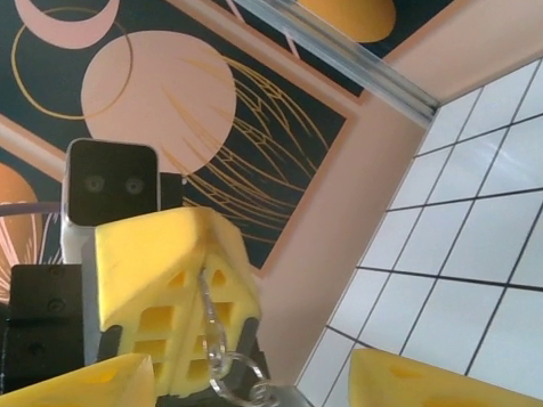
Please report the distance between the lens and the spot at pixel x=104, y=357. I need it in m. Round it. Answer in JSON.
=> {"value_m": 0.12}
Please compare the spot at pixel x=278, y=102 and the spot at pixel x=430, y=318 and say which is nearer to the camera. Answer in JSON.
=> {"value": "spot at pixel x=430, y=318"}
need distance the spot at pixel x=378, y=252 to the spot at pixel x=278, y=102
I need it in m. Round it. Answer in JSON.
=> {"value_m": 0.31}
